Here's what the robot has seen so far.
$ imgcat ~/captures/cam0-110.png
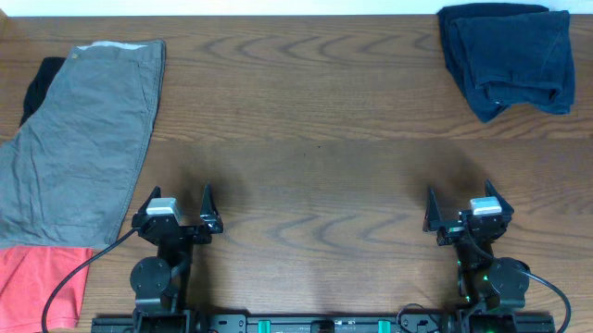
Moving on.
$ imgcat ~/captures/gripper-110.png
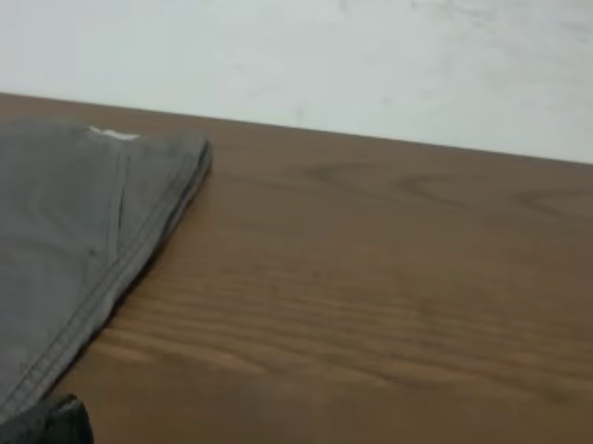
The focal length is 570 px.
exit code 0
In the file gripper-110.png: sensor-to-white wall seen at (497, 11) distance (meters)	0.533
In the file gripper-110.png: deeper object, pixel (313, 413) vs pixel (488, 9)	pixel (488, 9)
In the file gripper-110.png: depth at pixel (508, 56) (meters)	0.555
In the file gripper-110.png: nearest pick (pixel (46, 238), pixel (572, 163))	pixel (46, 238)
